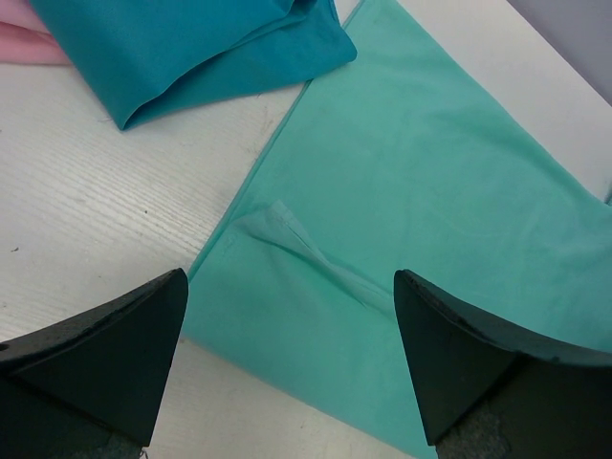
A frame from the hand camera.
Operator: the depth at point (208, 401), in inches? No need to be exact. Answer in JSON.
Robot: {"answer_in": 10}
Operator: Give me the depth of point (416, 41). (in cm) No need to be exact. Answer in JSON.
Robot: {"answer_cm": 34}
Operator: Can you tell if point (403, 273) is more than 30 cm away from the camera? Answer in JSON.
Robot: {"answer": false}
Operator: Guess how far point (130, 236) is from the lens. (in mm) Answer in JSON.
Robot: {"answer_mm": 242}
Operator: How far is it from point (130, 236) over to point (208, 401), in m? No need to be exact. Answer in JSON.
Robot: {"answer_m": 0.12}
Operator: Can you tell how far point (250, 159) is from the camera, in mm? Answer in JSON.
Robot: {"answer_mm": 275}
